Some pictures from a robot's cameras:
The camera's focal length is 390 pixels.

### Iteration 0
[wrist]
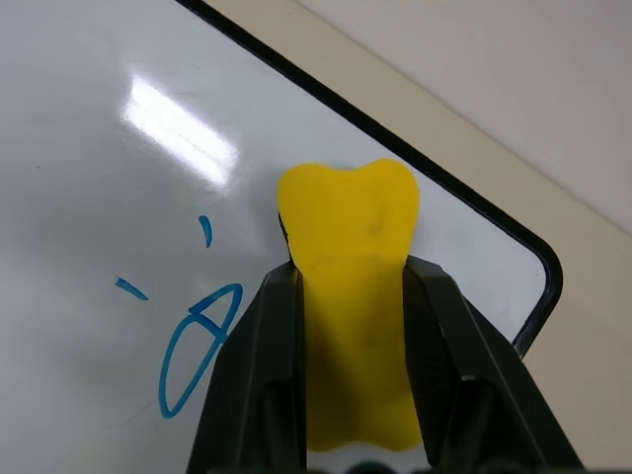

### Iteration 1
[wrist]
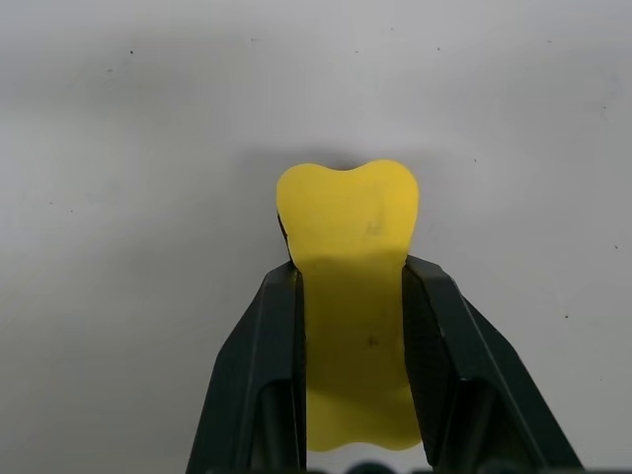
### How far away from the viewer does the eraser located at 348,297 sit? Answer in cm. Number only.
8.7

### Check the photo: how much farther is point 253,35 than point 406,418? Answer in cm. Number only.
2.6

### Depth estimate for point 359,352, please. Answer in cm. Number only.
8.6

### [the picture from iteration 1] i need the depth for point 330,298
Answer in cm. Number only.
8.6

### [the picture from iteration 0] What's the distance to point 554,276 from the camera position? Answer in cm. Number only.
11.6

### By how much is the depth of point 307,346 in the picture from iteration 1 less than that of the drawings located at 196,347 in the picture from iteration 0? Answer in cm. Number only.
2.4

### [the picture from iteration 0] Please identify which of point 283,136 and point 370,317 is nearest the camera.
point 370,317

